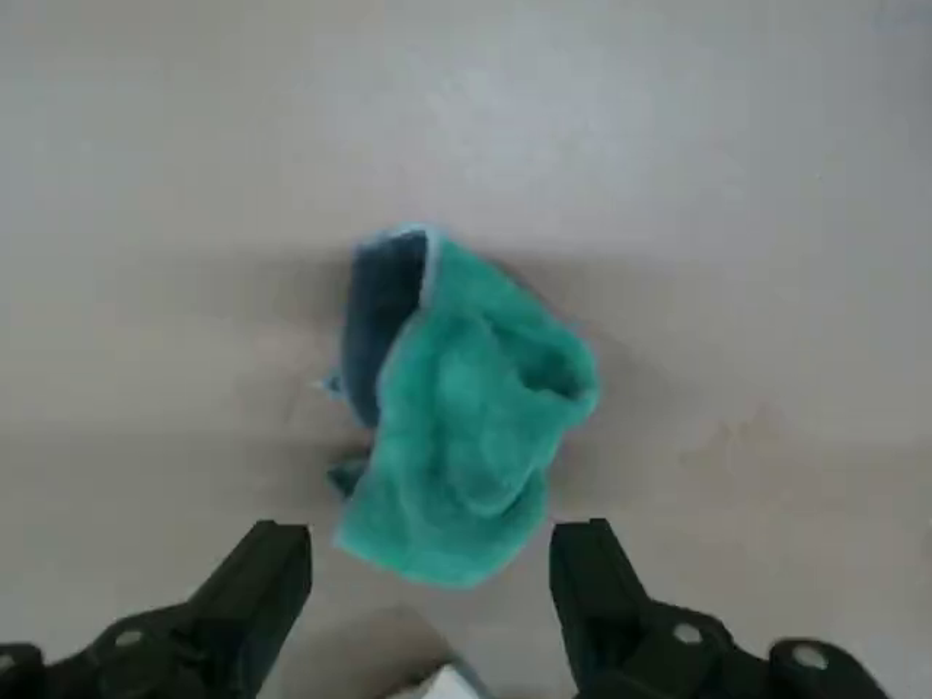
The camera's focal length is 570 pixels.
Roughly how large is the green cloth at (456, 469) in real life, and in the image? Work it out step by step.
True size ≈ 12.1 cm
Edges: (416, 578), (524, 289)
Size in pixels = sqrt((524 - 416)^2 + (578 - 289)^2) = 309 px
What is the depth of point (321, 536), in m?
0.259
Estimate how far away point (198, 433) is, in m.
0.247
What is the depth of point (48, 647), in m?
0.281
